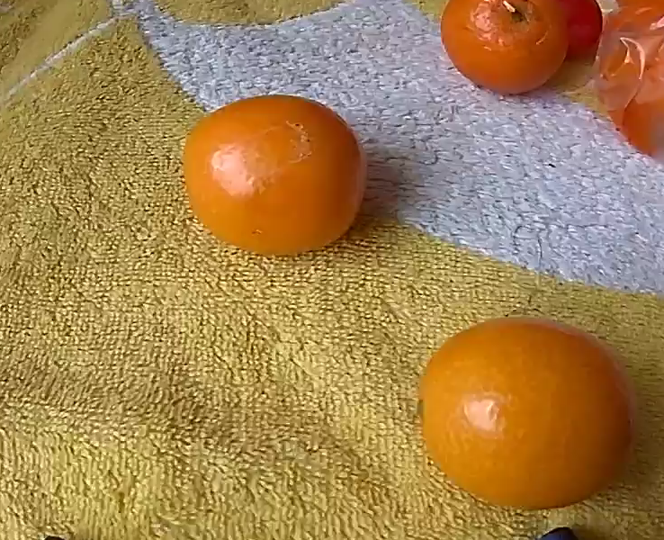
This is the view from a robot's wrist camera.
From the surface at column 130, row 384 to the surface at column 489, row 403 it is 0.076 m.
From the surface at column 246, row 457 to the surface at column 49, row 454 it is 0.045 m.
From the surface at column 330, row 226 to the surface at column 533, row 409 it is 0.057 m.
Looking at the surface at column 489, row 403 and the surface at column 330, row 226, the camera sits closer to the surface at column 489, row 403.
